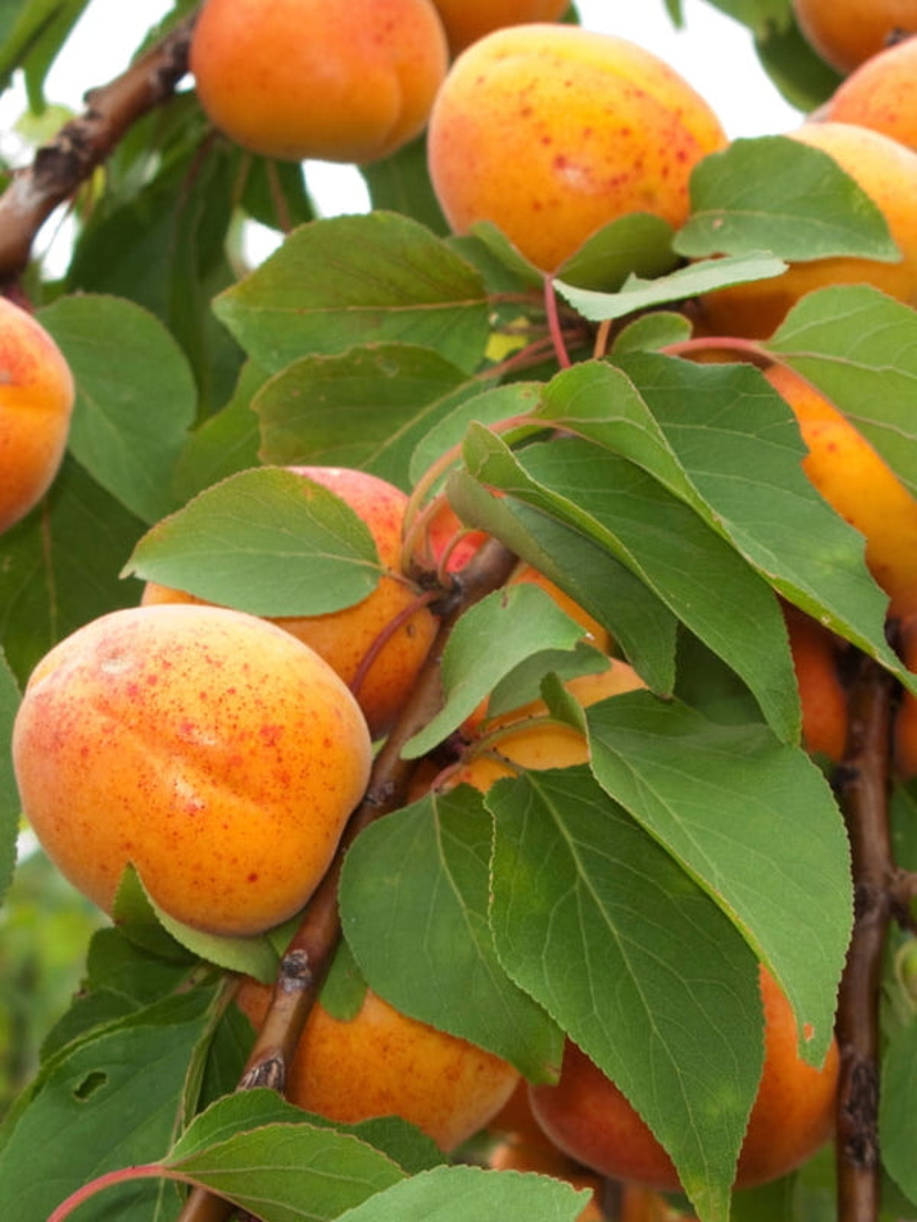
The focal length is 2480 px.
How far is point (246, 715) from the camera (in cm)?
35.3
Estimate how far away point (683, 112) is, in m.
0.474
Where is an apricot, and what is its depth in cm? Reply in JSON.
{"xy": [190, 762], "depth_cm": 34.9}
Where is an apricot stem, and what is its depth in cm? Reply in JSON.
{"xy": [555, 324], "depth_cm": 43.8}
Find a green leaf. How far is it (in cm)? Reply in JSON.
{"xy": [740, 836], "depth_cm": 34.2}
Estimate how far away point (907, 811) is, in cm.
50.4
